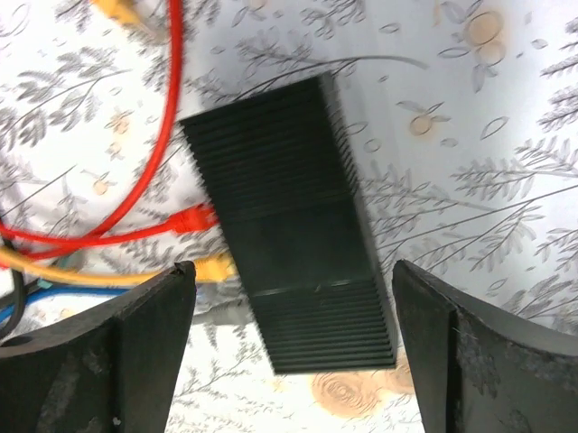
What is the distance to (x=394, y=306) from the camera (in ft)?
0.67

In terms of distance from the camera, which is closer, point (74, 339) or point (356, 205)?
point (74, 339)

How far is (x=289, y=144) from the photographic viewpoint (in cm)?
15.9

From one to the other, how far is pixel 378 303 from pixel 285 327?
49mm

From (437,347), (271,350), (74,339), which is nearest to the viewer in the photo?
(74,339)

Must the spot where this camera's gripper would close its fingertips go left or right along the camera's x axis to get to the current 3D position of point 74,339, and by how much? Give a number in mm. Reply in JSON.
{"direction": "left", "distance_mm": 44}

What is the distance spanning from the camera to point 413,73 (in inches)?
6.40

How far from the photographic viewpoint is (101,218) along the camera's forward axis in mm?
235

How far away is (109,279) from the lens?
9.36 inches

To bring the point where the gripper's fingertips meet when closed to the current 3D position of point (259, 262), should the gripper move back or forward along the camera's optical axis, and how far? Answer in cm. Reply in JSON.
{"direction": "forward", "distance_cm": 3.6}

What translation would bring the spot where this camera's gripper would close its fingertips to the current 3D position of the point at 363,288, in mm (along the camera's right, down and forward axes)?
(32, 12, 26)

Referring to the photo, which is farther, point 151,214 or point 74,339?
point 151,214

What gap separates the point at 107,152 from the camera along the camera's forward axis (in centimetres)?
21.6

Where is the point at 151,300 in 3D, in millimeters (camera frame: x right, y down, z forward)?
(-37, 23, 106)

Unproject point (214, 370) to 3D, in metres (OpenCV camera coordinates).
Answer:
(-0.049, 0.102, 0.257)

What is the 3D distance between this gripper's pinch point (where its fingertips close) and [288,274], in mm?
34

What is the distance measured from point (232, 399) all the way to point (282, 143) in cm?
18.8

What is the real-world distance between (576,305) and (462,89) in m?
0.12

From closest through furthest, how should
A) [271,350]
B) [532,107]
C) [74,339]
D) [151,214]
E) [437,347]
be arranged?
[74,339] → [437,347] → [532,107] → [271,350] → [151,214]

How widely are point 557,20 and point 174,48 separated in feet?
0.52

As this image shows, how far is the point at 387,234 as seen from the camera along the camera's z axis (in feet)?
0.63

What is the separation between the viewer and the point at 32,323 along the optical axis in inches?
11.35

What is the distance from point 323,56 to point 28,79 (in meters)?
0.16

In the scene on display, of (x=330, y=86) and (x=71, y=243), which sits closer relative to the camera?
(x=330, y=86)

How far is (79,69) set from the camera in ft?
0.66

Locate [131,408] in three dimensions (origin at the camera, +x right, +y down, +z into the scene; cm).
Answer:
(-3.8, 4.6, 9.3)
